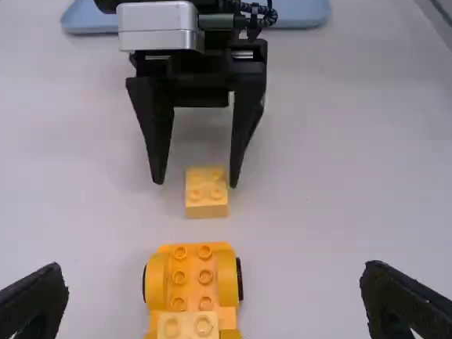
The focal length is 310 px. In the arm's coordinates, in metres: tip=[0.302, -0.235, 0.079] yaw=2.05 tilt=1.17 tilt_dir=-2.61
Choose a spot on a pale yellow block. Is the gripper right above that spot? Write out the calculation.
Pale yellow block: pixel (187, 333)
Going straight down, the gripper lands at: (234, 337)
Gap right in the image ≈ -0.024 m
Gap up in the image ≈ 0.002 m
Image right, in the arm's axes = (cos(yaw), sin(yaw)) = (cos(2.05), sin(2.05)) = (-0.461, 0.887)
Image up, in the arm's axes = (-sin(yaw), cos(yaw)) = (-0.887, -0.461)
Move = gap right × image right + gap up × image up = -0.024 × (-0.461, 0.887) + 0.002 × (-0.887, -0.461) = (0.009, -0.022) m
Goal = tip + move = (0.302, -0.235) + (0.009, -0.022) = (0.311, -0.257) m
Length of the move = √(0.009² + (-0.022)²) = 0.024 m
Lined up (within 0.02 m)? 0.024 ≥ 0.02, so no
